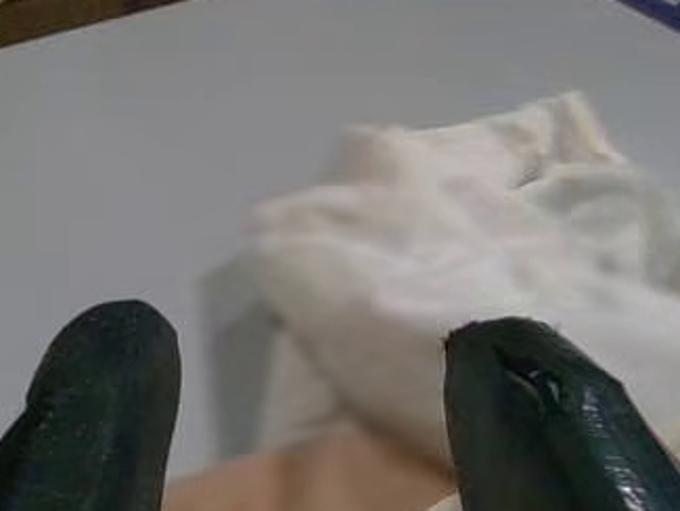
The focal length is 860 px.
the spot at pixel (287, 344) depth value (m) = 0.300
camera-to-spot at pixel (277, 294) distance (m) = 0.260
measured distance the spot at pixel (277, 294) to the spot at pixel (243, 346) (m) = 0.045
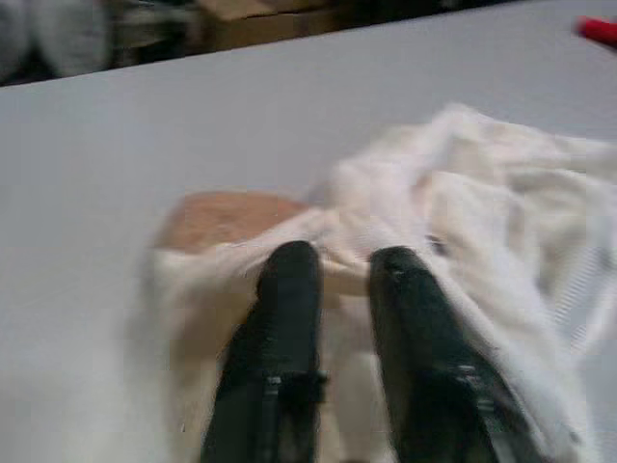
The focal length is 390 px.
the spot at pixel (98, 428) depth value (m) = 0.171
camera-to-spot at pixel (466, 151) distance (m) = 0.264
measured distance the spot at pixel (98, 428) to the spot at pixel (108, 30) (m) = 1.041
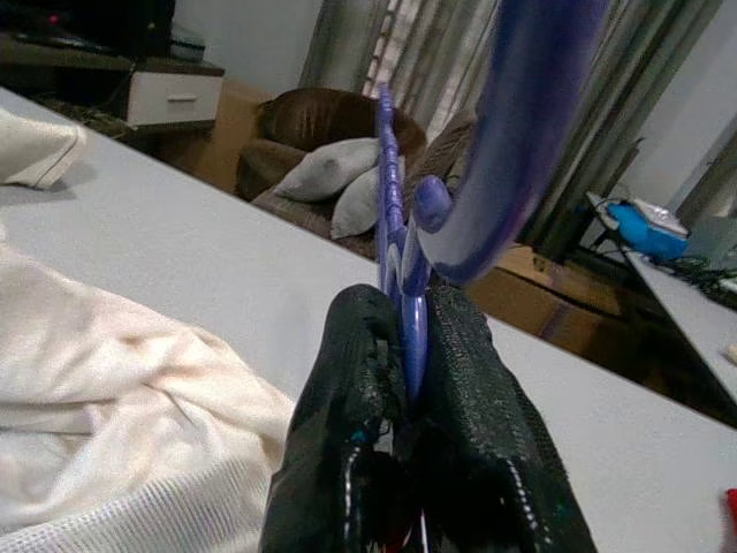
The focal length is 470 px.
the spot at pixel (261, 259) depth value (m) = 0.549
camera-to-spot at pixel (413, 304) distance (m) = 0.077
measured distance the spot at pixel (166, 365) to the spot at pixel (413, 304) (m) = 0.273
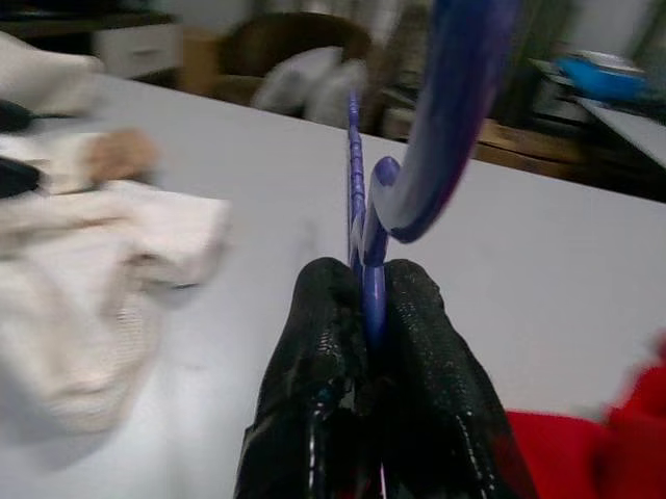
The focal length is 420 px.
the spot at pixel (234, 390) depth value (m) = 0.245
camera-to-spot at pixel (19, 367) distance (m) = 0.210
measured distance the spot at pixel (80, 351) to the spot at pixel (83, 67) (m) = 0.443
